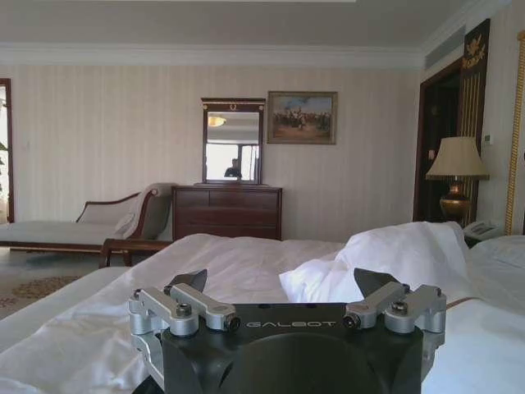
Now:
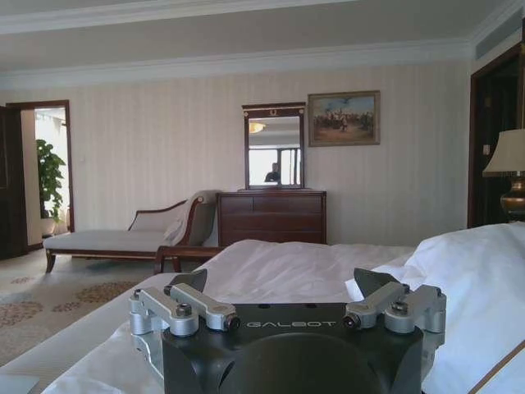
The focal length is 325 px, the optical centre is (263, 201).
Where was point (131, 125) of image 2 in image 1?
[82, 111]
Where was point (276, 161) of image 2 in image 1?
[236, 157]
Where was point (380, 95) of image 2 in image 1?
[337, 97]
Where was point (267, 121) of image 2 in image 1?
[227, 115]
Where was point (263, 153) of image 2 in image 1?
[222, 148]
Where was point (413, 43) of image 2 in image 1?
[369, 48]
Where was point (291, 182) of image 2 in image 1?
[249, 178]
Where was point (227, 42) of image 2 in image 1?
[188, 32]
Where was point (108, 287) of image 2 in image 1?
[50, 282]
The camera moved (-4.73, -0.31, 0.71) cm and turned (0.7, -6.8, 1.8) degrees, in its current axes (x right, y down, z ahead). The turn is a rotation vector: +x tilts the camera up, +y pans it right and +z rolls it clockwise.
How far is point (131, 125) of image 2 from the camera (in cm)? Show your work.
Match in image 1: (82, 111)
Lens distortion: small
Without the rotation = (82, 111) rotated by (-0.7, 6.8, -1.8) degrees = (128, 125)
Parallax in x = 128 − 131 = -3 px, too small to triangulate
Depth by eye ≈ 386.0 cm
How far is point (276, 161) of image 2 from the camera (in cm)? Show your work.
Match in image 1: (236, 157)
Lens distortion: small
Without the rotation = (236, 157) rotated by (-0.7, 6.8, -1.8) degrees = (273, 161)
Parallax in x = 273 − 276 = -3 px, too small to triangulate
Depth by eye ≈ 364.3 cm
